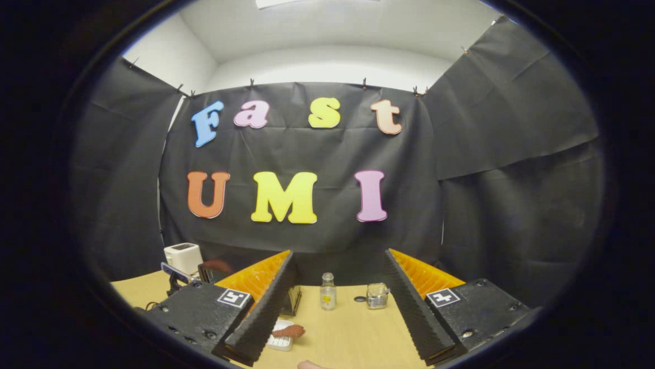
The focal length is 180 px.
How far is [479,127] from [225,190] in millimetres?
1330

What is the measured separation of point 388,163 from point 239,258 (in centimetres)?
101.8

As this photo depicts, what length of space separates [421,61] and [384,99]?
0.907 m

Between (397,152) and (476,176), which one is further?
(397,152)

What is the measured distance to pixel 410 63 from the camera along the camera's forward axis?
3.869ft

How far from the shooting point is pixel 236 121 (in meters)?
0.952

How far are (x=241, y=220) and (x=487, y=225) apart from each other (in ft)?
3.870

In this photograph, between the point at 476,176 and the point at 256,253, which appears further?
the point at 256,253

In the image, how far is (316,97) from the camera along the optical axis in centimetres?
105.2

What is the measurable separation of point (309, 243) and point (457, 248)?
76.6cm

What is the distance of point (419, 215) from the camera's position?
2.883ft

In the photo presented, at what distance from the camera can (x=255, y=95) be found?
3.339ft

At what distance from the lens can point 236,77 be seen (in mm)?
1146

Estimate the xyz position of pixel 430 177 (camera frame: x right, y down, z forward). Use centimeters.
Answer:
(59.1, -4.3, 90.4)

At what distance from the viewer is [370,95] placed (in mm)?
1073

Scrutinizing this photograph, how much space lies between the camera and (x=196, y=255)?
72.5 cm

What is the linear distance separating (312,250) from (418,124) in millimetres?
1068

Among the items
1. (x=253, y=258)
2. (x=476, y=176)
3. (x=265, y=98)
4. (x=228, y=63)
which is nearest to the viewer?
(x=476, y=176)

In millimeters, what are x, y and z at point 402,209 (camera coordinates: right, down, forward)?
(412, 158, 917)

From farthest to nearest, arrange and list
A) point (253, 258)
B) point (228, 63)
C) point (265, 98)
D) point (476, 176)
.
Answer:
point (228, 63) → point (265, 98) → point (253, 258) → point (476, 176)

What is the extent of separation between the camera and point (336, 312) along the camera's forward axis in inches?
19.95

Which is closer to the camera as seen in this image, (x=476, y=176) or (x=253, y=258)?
(x=476, y=176)

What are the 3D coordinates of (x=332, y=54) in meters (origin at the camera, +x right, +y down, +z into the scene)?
(0.021, -1.364, 1.243)
